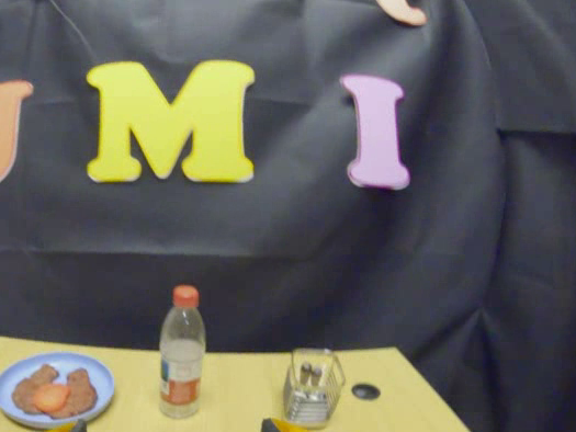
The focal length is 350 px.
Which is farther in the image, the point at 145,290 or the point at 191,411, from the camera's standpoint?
the point at 145,290

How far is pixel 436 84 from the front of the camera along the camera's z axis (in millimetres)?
848

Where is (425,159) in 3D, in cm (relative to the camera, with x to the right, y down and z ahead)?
(37.0, -17.8, 87.0)

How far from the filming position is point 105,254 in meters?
0.697

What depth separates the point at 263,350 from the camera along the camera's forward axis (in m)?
0.829

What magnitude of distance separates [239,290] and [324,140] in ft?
1.440

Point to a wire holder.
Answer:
(312, 386)

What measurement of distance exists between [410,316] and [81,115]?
1.006m

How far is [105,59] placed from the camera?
661mm

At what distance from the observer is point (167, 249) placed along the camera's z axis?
2.422 feet

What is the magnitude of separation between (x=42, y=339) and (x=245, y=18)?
1049 millimetres

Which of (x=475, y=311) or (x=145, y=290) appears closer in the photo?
(x=145, y=290)

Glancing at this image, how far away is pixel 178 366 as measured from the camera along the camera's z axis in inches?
16.51

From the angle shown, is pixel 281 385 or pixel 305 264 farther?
pixel 305 264

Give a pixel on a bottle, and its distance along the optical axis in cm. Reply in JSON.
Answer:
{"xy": [182, 362], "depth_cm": 42.0}

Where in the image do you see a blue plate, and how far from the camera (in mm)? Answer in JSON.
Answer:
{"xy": [101, 395], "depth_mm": 429}

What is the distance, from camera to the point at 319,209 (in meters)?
0.815

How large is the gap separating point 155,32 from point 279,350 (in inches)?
37.12

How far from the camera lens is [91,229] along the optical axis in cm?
68.8

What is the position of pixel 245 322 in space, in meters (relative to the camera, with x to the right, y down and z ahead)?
(-0.095, 0.290, 0.803)
